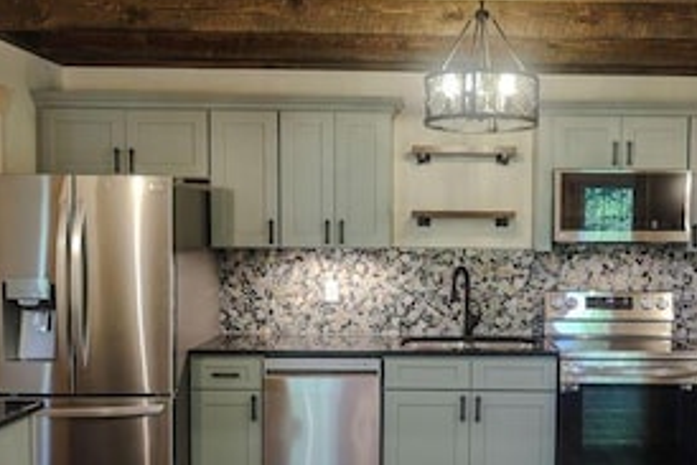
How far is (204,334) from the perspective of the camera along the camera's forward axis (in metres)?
4.49

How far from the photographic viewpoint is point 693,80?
4.49m

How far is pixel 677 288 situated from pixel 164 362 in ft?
9.32

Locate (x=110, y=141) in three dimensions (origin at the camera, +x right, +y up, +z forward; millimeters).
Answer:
(-1241, 479, 4588)

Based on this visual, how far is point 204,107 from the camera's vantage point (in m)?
4.54

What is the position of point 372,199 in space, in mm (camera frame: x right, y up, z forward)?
(152, 174, 4437)

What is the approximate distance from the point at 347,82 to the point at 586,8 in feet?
4.84

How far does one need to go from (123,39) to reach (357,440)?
244 centimetres

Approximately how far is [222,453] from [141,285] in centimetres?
97

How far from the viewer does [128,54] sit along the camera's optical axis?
4689 millimetres

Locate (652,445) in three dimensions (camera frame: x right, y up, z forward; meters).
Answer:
(1.55, -1.09, 3.87)

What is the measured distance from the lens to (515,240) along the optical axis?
448cm

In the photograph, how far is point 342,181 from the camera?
4.46 m

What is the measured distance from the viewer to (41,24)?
405 centimetres

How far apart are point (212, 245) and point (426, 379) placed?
4.53 feet

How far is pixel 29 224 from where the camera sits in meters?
3.98

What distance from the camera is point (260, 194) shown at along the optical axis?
450 centimetres

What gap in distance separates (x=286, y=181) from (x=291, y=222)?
0.73 feet
